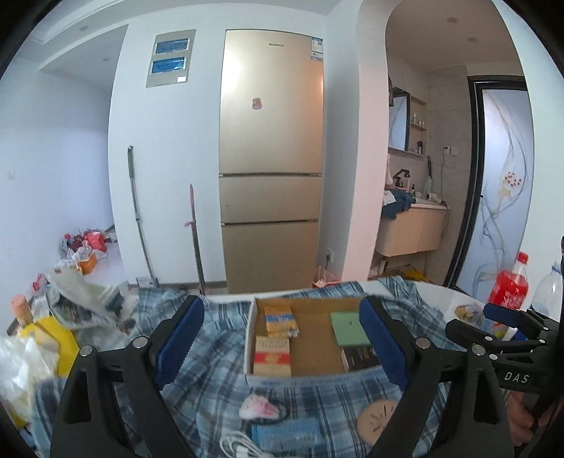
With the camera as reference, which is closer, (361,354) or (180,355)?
(180,355)

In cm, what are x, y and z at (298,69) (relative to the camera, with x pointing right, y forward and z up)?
(8.4, 86.0, 85.9)

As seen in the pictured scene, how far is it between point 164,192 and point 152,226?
29.1 centimetres

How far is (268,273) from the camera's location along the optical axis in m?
1.229

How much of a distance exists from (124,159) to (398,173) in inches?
87.26

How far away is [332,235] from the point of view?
1587mm

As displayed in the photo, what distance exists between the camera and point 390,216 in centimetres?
137.3

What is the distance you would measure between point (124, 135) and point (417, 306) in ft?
6.207

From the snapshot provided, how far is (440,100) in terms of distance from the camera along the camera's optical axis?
1.418 meters

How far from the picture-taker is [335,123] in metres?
1.379

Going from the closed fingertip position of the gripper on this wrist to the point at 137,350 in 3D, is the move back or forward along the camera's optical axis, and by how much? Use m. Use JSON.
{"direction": "back", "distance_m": 0.068}

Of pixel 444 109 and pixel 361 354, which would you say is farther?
pixel 444 109

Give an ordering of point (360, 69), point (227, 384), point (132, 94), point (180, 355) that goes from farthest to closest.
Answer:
point (132, 94)
point (360, 69)
point (227, 384)
point (180, 355)

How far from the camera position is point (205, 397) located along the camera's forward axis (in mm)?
241

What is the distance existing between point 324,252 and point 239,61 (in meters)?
1.467

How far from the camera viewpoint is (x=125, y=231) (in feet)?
4.625

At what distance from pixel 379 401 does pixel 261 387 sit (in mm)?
178

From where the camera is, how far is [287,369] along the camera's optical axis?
0.284 metres

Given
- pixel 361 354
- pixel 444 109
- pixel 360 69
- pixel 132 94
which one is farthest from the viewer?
pixel 444 109

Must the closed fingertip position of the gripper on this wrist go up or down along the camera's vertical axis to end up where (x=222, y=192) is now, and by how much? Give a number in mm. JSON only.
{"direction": "up", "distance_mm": 256}

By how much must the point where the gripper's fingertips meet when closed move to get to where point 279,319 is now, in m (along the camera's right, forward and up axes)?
(-0.004, 0.244, -0.114)

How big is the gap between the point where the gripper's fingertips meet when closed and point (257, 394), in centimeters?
23.8

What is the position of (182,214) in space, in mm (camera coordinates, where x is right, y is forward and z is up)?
(-740, 1490, 172)

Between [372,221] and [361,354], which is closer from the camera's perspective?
[361,354]

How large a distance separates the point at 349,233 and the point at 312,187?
440mm

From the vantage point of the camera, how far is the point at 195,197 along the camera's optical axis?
1471mm

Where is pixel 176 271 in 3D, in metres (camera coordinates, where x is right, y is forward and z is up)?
(-0.875, 1.635, -0.276)
